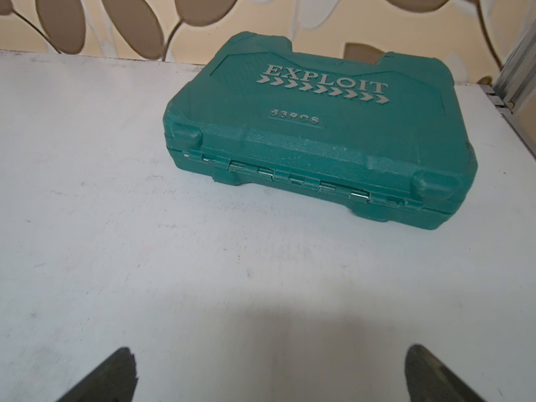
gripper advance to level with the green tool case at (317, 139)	5.5in.
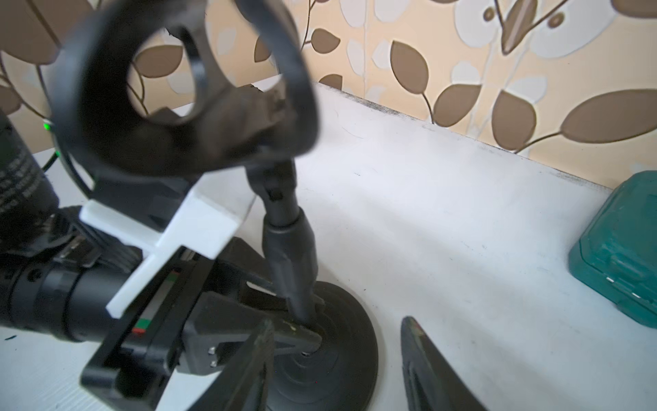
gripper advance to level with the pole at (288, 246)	0.9in.
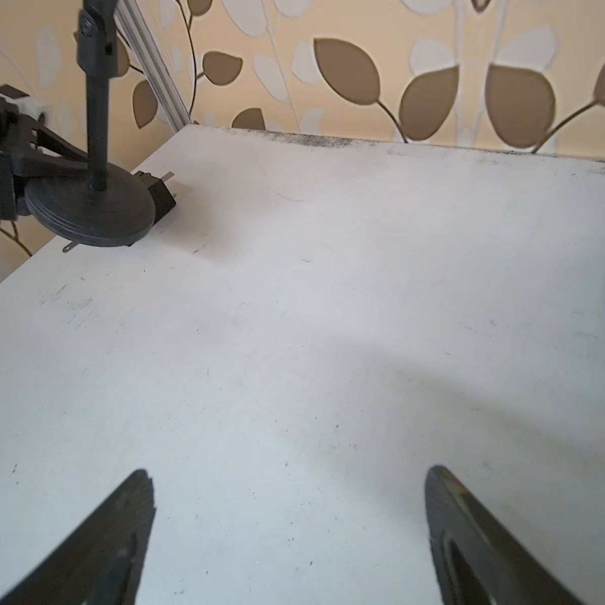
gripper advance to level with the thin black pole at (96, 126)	10.2in.
